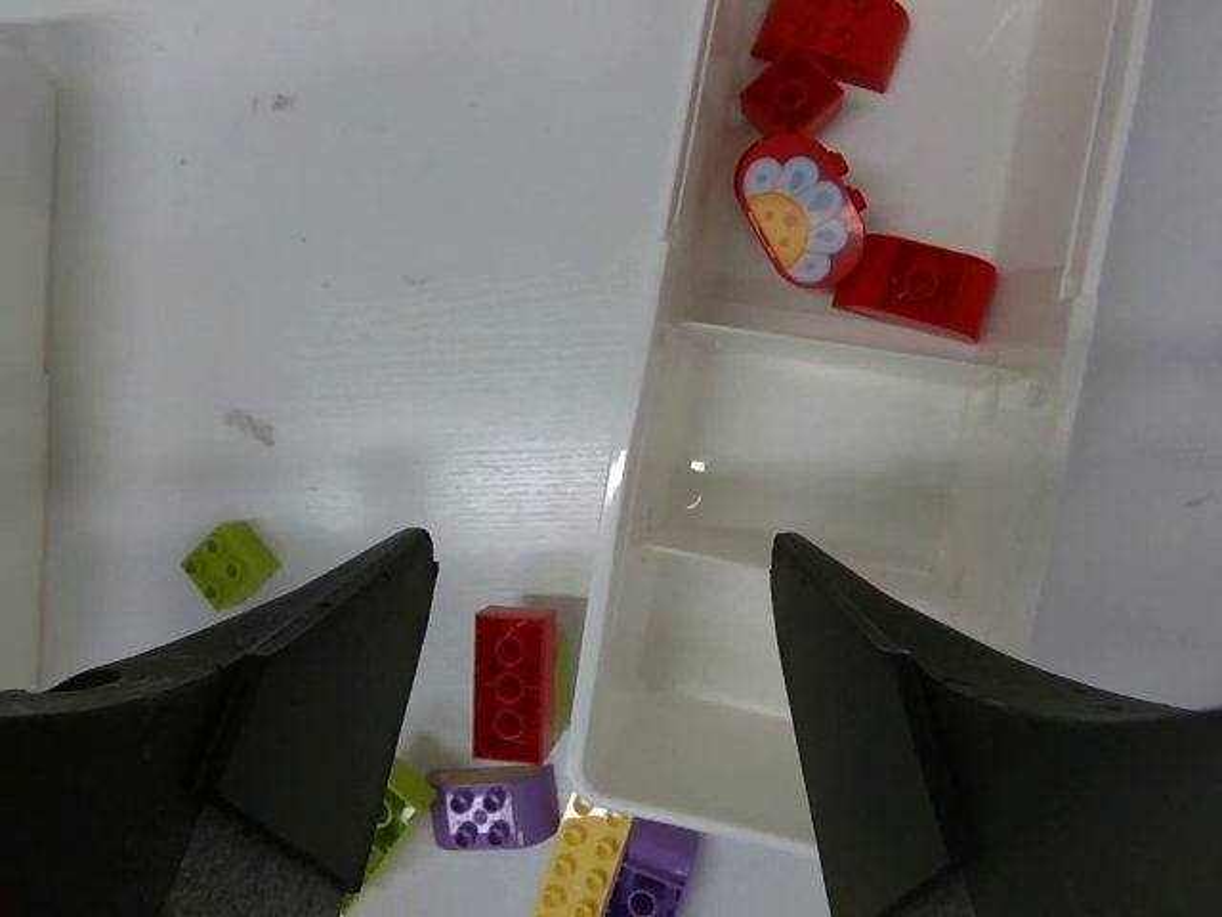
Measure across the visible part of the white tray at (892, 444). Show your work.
Actual span ~ 14.0 cm
Edges: (648, 361), (1066, 443)
Apparent span = sqrt((1066 - 648)**2 + (443 - 361)**2) = 426 px
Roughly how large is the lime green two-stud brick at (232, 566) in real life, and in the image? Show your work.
Actual span ~ 3.5 cm
Edges: (208, 537), (253, 591)
Apparent span = sqrt((253 - 208)**2 + (591 - 537)**2) = 70 px
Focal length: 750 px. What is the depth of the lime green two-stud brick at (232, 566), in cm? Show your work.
Distance from the camera = focal length * actual span / apparent span = 750 * 3.5 / 70 = 37.5 cm
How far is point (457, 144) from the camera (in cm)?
36.8
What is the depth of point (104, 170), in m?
0.400
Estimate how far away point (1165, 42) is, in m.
0.316
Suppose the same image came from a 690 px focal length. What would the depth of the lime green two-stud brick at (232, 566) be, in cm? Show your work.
Distance from the camera = focal length * actual span / apparent span = 690 * 3.5 / 70 = 34.5 cm
